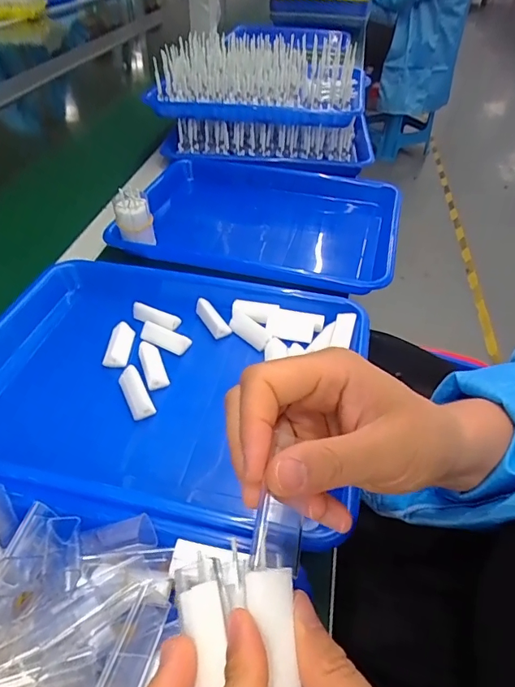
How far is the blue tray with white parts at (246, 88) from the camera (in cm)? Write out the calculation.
Edges: (155, 70), (360, 82)
Physical span ~ 33.1 cm
Span in pixels = sqrt((360 - 155)**2 + (82 - 70)**2) = 205 px
Focal length ~ 450 px
Distance = focal length * physical span / span in pixels = 450 * 33.1 / 205 = 72.7 cm
